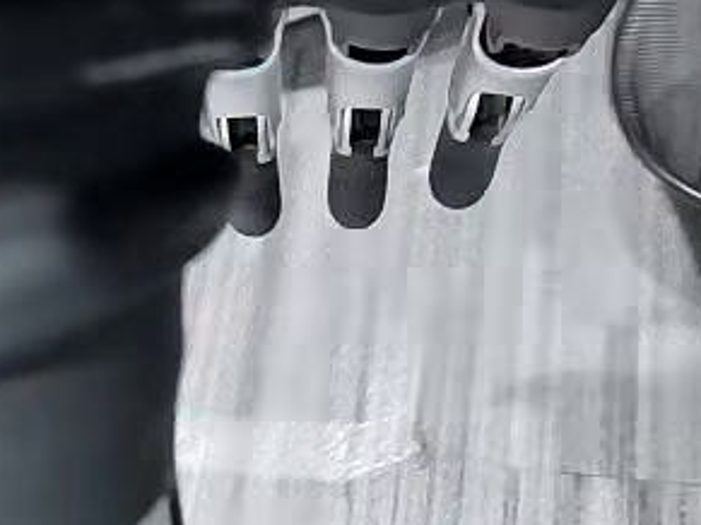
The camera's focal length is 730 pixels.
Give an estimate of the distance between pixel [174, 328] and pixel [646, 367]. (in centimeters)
Pixel [646, 367] lies at a distance from pixel [174, 328] of about 57.4 cm.
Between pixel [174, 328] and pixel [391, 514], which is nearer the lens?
From the camera's viewpoint, the closer of pixel [391, 514] and pixel [174, 328] is pixel [174, 328].
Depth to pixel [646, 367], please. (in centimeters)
From the lens, pixel [646, 367] is about 57.8 cm away.
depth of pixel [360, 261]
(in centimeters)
The depth of pixel [360, 261] is 71.9 cm.
